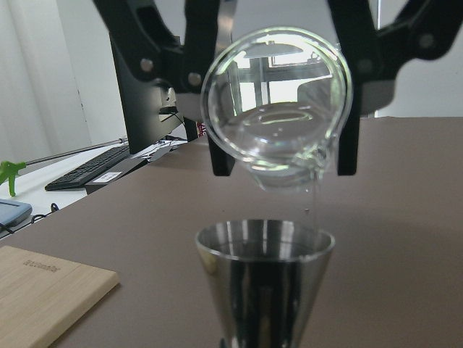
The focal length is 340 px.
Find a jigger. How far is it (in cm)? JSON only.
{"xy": [264, 266], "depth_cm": 9.5}
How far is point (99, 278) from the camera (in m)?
0.434
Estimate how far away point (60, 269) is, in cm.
46.1
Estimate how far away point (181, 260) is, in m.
0.482
